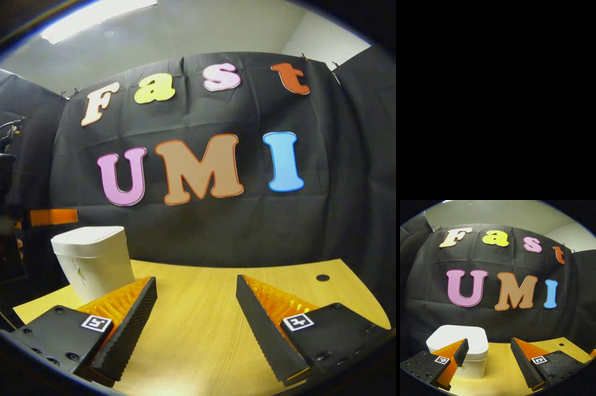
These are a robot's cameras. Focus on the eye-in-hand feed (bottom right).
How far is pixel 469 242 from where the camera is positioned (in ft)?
1.76

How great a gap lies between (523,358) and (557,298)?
29.68 inches

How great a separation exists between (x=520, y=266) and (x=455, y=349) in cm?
65.5

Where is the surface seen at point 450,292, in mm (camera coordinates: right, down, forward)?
(-336, -44, 548)

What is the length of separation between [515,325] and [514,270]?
47.8 centimetres

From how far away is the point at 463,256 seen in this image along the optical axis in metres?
0.53

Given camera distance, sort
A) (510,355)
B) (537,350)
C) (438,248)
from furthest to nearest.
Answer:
(438,248)
(510,355)
(537,350)

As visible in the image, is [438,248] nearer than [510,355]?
No

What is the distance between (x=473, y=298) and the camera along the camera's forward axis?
1.874ft

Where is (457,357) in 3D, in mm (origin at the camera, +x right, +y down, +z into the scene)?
(-50, 87, 75)

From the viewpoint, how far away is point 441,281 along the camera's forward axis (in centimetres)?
53.0

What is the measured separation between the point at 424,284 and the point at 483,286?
487mm

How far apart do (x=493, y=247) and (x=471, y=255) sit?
0.19 metres

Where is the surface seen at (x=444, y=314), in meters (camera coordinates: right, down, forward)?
(-0.401, 0.139, 0.544)

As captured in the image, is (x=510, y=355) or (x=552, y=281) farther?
(x=552, y=281)

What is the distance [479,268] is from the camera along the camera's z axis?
0.55m

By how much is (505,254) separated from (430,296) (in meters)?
0.69

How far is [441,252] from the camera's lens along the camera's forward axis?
50.1 cm

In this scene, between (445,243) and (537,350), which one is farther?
(445,243)

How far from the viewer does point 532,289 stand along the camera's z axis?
2.024 ft

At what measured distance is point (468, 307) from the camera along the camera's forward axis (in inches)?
22.80

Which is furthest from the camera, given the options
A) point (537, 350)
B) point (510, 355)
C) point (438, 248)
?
point (438, 248)

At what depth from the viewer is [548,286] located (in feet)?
2.04
